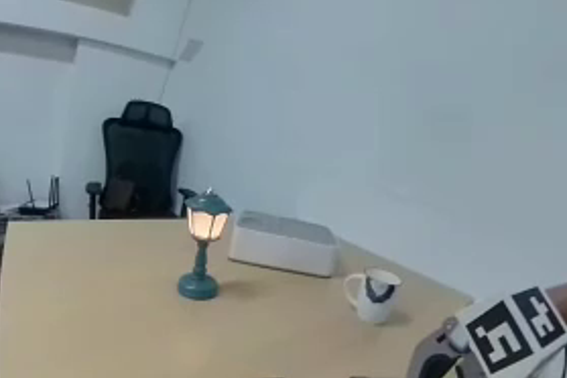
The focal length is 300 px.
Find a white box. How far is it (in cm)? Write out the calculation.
Location: (283, 242)
Edges: (234, 234), (336, 254)
Apparent size = √((336 − 234)² + (254 − 234)²) = 104 px
True size ≈ 24.5 cm
Distance = focal length × true size / apparent size = 300 × 24.5 / 104 = 70.7 cm
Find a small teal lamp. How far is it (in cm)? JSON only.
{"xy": [208, 210], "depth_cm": 48.2}
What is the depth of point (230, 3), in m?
1.658
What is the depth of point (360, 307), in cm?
57.7
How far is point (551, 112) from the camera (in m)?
0.684
